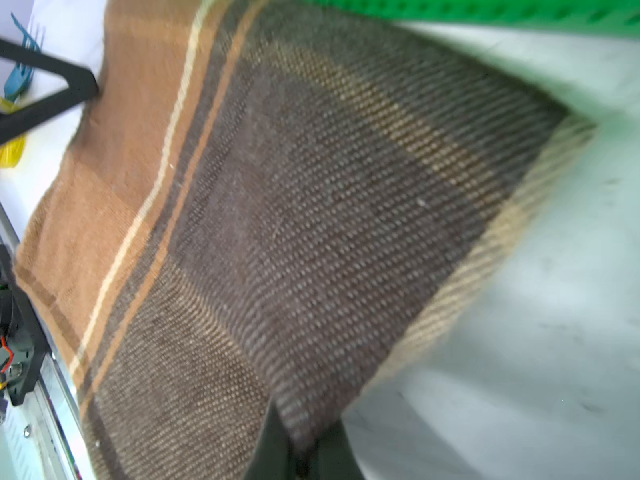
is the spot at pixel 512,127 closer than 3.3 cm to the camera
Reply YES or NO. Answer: NO
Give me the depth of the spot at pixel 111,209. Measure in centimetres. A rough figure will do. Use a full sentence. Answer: The z-distance from the camera to the spot at pixel 111,209 is 15 cm.
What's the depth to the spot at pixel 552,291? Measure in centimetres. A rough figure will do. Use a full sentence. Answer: Seen from the camera, the spot at pixel 552,291 lies at a depth of 8 cm.
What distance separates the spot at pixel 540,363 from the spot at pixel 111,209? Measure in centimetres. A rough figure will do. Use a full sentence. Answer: The distance separating the spot at pixel 540,363 and the spot at pixel 111,209 is roughly 20 cm.
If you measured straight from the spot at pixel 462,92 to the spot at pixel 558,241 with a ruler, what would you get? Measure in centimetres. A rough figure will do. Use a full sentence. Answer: In the real scene, the spot at pixel 462,92 and the spot at pixel 558,241 are separated by 5 cm, point to point.
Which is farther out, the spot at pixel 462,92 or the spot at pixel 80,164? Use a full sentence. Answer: When the spot at pixel 462,92 and the spot at pixel 80,164 are compared by camera distance, the farther is the spot at pixel 80,164.
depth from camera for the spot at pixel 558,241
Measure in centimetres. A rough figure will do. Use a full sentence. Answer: In this image, the depth of the spot at pixel 558,241 is roughly 8 cm.
